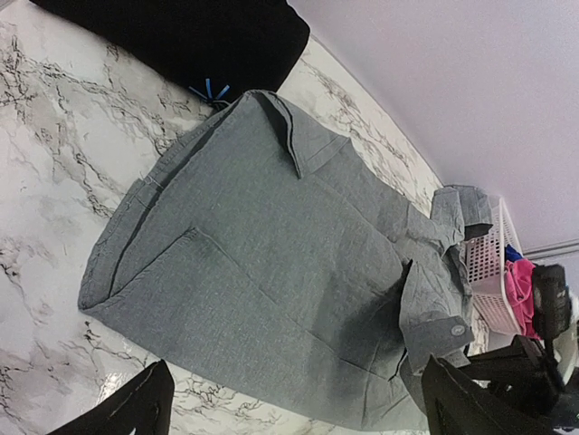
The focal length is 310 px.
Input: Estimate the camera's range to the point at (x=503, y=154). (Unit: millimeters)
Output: about 523 millimeters
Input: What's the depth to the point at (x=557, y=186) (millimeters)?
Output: about 522 millimeters
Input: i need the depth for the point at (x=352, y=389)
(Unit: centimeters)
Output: about 32.5 centimeters
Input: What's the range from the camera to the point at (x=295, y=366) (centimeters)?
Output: about 28.4 centimeters
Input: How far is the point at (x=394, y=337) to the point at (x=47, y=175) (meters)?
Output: about 0.424 meters
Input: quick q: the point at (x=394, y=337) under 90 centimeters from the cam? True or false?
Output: true
